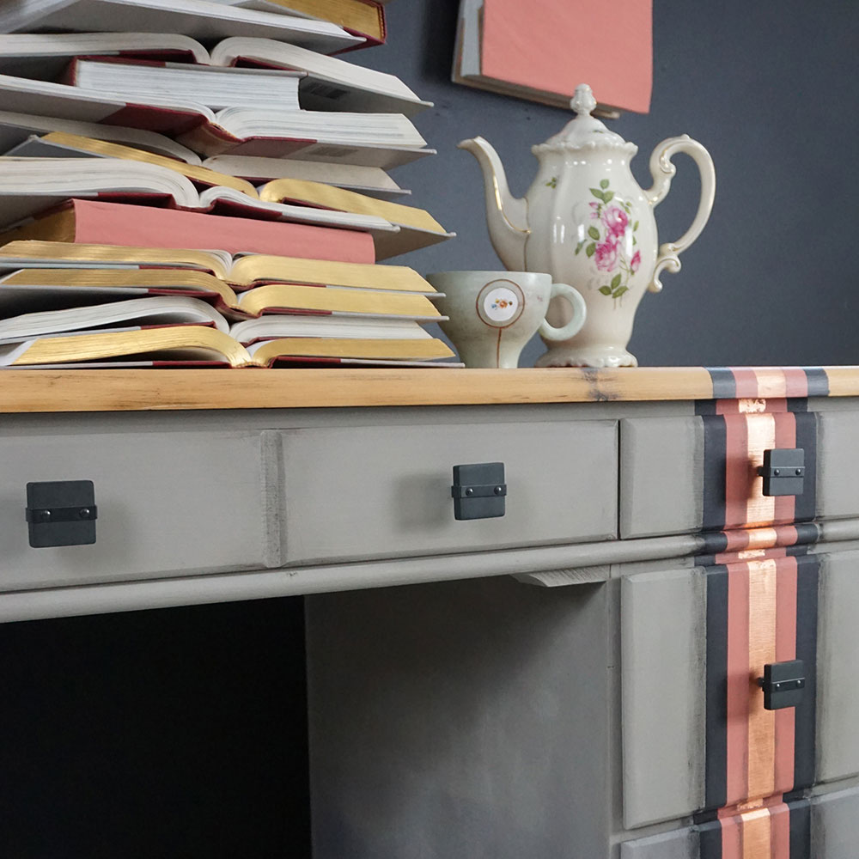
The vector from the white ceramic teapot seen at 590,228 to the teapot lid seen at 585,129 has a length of 3.5 in.
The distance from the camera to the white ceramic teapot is 49.3 in.
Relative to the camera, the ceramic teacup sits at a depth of 47.4 in.
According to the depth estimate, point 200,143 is 45.5 in from the camera.
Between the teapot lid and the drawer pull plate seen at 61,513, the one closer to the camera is the drawer pull plate.
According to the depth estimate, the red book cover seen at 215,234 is 43.7 in from the camera.
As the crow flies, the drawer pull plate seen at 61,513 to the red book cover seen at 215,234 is 9.3 in.
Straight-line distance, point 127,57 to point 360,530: 14.7 in.
